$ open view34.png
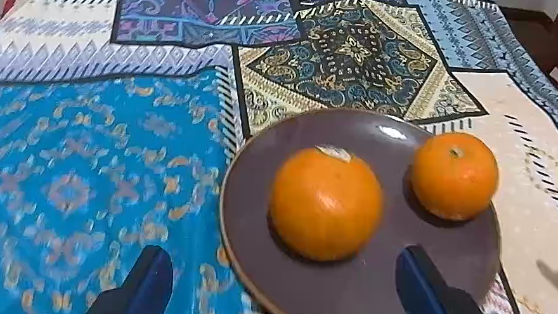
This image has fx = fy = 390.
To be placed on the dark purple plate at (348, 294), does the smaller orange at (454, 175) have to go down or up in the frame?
down
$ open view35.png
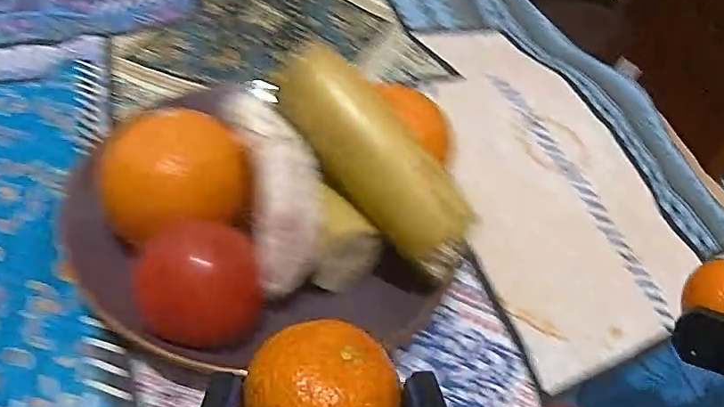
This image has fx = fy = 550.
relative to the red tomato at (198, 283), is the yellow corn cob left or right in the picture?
right
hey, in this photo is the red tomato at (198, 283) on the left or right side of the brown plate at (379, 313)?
left
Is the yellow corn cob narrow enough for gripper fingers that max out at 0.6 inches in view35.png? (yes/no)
no
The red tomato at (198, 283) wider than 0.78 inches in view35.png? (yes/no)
yes
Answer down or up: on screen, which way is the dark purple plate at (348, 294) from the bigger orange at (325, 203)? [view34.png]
down
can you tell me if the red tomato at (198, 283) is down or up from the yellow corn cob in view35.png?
down
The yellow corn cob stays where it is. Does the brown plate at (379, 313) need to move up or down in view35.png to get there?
up
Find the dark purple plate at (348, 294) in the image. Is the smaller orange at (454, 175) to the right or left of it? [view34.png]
right
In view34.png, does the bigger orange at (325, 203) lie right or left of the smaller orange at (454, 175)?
left
